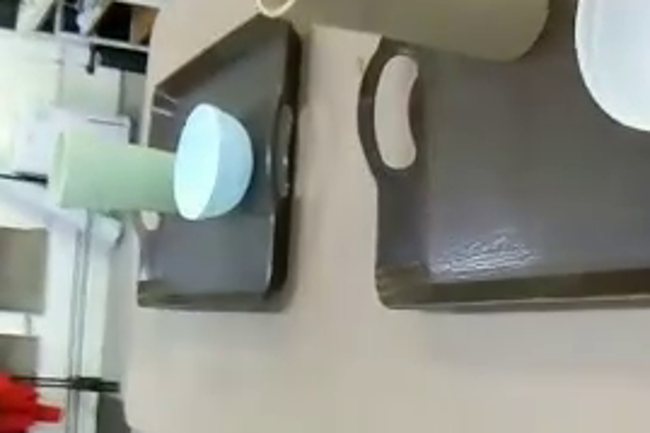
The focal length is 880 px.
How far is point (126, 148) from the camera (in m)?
0.934
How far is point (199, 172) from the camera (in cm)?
84.4
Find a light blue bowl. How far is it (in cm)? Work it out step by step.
Position in the image: (213, 165)
Endpoints: (213, 107), (213, 216)
Span in pixels = 216 - 107 = 109 px
Actual span ≈ 10.4 cm
Depth = focal length × actual span / span in pixels = 880 × 10.4 / 109 = 84.0 cm
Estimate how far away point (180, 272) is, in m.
1.026
